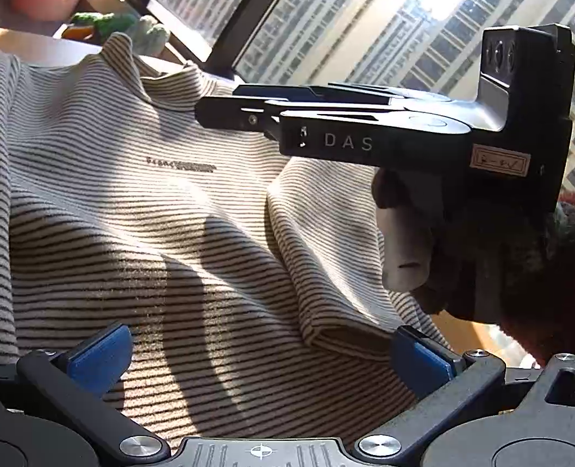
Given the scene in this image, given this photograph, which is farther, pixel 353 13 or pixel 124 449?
pixel 353 13

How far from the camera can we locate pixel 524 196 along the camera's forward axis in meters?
0.18

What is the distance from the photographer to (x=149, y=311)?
15.5 centimetres

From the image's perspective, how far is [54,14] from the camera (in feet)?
4.54

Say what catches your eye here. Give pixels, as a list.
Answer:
- black-and-white striped shirt (52, 208)
- folded sleeve (313, 252)

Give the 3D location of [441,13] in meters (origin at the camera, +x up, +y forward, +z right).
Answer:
(0.605, 0.949, 0.438)

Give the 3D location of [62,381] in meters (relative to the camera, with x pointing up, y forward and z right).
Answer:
(-0.032, 0.074, -0.048)

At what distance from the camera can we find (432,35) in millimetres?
980

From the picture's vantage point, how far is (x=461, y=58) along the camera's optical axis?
3.115ft

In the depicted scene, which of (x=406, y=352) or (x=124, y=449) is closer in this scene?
(x=124, y=449)

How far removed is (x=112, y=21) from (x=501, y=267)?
163.8 cm

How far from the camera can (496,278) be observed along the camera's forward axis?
215 millimetres

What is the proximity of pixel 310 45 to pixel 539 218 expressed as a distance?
1.16 metres

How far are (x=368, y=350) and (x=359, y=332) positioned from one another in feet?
0.04

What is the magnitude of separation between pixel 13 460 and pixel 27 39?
35.1 cm

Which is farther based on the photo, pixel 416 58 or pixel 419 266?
pixel 416 58

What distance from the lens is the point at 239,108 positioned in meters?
0.20

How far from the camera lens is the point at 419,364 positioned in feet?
0.37
